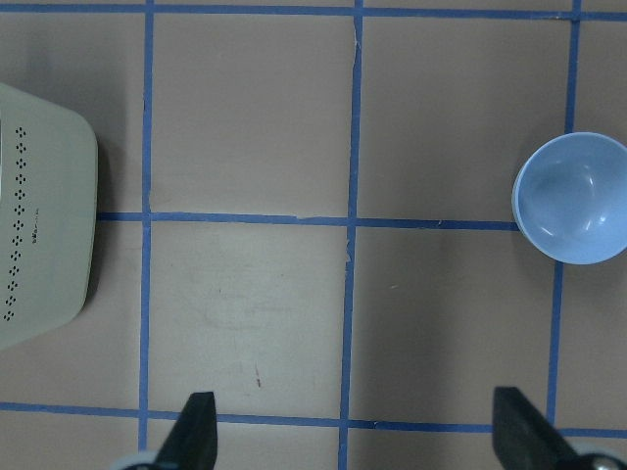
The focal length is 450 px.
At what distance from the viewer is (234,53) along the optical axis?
520 mm

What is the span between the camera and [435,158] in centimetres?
52.0

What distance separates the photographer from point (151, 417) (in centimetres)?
54.5

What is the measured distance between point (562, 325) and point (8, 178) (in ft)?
1.909

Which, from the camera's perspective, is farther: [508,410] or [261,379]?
[261,379]

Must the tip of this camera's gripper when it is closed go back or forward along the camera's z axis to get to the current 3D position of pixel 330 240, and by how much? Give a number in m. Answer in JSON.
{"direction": "forward", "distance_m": 0.367}

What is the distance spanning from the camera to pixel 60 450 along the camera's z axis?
55.0cm

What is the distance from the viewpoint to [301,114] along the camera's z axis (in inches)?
20.53

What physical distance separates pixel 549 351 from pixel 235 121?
450mm

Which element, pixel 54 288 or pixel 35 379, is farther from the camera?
pixel 35 379

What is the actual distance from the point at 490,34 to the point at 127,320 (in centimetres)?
53.3

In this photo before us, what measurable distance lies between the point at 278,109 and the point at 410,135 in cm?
15.5

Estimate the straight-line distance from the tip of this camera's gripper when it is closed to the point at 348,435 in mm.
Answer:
419

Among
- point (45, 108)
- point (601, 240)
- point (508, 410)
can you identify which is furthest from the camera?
point (601, 240)

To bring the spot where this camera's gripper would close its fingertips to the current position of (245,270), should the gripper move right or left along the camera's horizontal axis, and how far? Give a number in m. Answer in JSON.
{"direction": "left", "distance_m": 0.095}

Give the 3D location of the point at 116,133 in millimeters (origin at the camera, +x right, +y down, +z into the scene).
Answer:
(-233, -120, 529)

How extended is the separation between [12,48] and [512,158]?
59.4 centimetres

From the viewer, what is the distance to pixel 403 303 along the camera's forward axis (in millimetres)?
529

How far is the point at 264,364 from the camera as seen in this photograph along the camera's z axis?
0.537m

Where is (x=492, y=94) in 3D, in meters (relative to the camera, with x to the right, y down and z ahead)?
(0.200, -0.162, 0.515)

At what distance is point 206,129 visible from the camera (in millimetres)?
526

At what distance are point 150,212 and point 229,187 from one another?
0.098 metres

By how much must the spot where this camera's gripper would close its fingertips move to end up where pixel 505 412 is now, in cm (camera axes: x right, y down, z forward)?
(4.4, -0.5, -2.6)

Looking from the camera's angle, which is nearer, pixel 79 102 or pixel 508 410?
pixel 508 410

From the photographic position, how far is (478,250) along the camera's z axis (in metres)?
0.524

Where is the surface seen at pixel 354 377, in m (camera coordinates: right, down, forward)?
(0.045, 0.166, 0.535)

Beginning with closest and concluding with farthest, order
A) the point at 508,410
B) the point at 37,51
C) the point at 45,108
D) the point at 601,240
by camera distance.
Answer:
the point at 508,410
the point at 45,108
the point at 601,240
the point at 37,51
